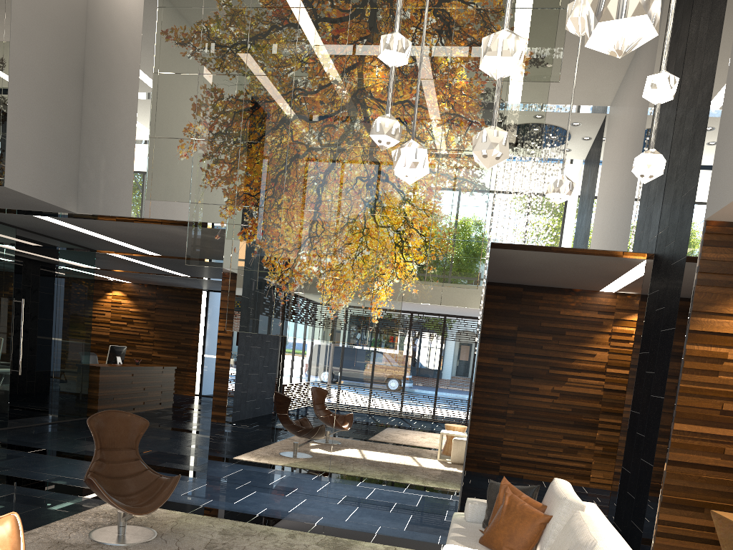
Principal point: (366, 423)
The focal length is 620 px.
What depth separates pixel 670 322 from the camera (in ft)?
16.5

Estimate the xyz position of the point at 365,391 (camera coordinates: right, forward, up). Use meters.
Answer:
(-0.01, 6.49, 0.34)

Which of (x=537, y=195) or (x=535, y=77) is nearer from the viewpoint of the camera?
(x=535, y=77)

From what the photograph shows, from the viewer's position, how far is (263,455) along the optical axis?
677cm

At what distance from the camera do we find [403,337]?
6.37 metres

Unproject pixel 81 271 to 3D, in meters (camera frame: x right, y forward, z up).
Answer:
(-4.54, 9.86, 2.43)

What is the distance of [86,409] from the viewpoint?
1042cm

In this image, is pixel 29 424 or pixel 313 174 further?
pixel 29 424

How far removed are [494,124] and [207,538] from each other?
4.61 metres

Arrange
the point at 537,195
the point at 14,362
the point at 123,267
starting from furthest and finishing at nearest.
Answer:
the point at 123,267
the point at 14,362
the point at 537,195

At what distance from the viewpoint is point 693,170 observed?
494cm

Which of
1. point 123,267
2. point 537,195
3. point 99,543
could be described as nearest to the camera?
point 99,543

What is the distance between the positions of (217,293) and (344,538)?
41.0 ft

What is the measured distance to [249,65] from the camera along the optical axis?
549 centimetres

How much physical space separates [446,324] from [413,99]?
207 centimetres

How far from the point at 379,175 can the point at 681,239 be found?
256cm

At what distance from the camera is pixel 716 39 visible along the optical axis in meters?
4.77

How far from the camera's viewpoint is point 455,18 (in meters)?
5.12

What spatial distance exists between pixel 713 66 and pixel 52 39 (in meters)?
6.17

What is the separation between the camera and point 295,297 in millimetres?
5599

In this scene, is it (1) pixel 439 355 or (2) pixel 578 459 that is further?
(2) pixel 578 459

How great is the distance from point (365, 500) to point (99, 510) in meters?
2.63

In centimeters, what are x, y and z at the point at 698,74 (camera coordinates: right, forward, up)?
(276, 514, 290)
